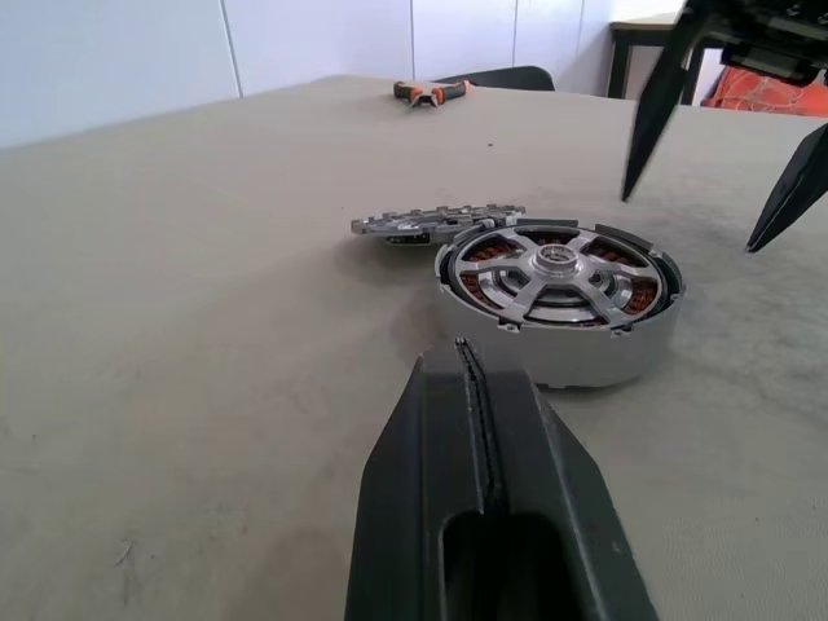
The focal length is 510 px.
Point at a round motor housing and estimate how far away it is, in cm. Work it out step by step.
Pixel: (578, 300)
Edge pixels: (439, 298), (678, 310)
Apparent size = sqrt((678 - 439)^2 + (310 - 298)^2) = 239 px
Actual size ≈ 8.8 cm
Distance from the camera = focal length * actual size / apparent size = 510 * 8.8 / 239 = 18.8 cm
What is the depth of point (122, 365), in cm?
20.8
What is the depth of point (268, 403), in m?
0.18
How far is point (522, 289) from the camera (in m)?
0.20
